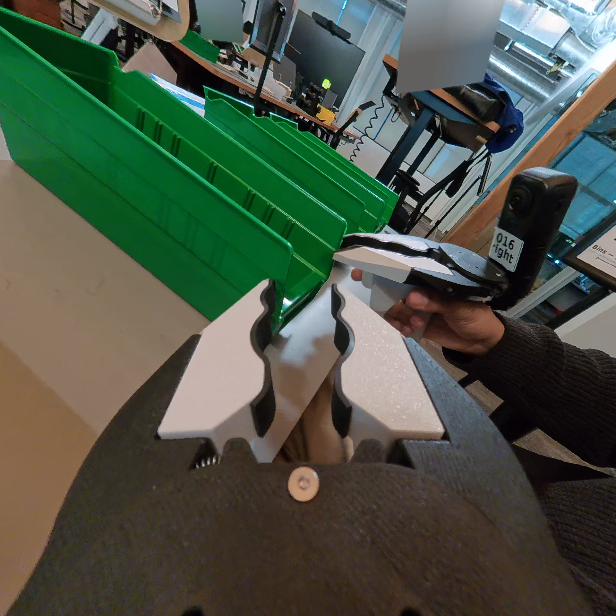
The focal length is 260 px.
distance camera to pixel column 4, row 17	7.1 inches
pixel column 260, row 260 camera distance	6.1 inches
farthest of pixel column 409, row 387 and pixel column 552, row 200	pixel column 552, row 200
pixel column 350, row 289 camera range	14.5 inches
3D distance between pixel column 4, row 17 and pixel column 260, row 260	10.1 inches
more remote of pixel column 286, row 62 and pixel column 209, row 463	pixel column 286, row 62
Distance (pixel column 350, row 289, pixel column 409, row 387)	11.8 inches
